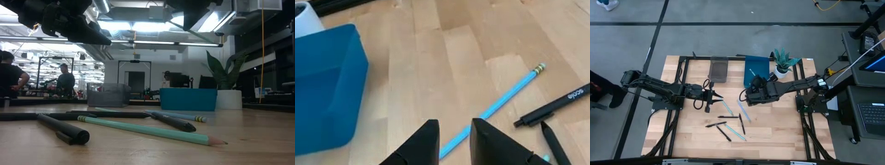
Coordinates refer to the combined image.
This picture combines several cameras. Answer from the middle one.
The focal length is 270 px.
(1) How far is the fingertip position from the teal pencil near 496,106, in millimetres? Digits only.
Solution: 213
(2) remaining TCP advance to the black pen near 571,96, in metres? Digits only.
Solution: 0.170
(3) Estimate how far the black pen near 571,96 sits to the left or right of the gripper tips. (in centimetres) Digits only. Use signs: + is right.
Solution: +13.9
